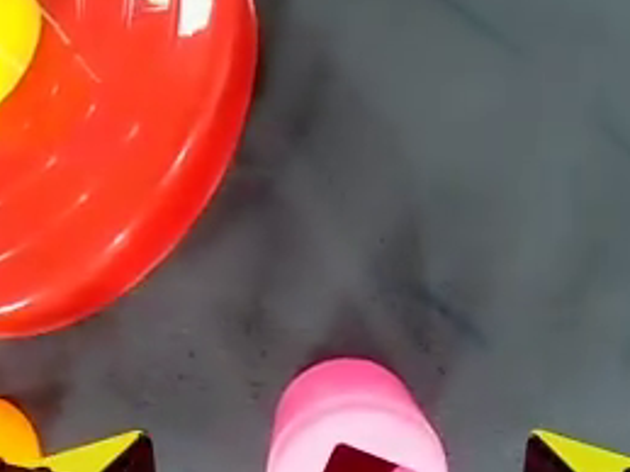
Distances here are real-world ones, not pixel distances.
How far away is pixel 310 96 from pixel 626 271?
4.39 inches

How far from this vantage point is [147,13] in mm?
129

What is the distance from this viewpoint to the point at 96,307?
13.4 centimetres

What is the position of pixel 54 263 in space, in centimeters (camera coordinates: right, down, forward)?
(-6.8, 0.6, 12.1)

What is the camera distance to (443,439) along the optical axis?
0.135m

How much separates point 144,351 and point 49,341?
0.033 meters

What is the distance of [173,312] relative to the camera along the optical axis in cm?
14.2

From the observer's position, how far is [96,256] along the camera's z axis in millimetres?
122

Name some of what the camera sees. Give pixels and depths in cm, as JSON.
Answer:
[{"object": "pink cylinder", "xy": [356, 461], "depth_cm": 8.8}]

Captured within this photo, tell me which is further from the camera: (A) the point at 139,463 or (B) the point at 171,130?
(B) the point at 171,130

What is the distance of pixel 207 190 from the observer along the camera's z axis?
0.141m

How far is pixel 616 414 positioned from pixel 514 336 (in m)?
0.045

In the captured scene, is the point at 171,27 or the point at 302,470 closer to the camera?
the point at 302,470

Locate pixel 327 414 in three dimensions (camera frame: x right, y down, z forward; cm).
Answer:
(0.2, 3.1, 8.5)

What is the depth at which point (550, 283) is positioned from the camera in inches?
5.51

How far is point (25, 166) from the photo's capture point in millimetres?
125

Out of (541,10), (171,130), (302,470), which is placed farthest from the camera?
(541,10)

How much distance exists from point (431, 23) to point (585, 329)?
10.7cm
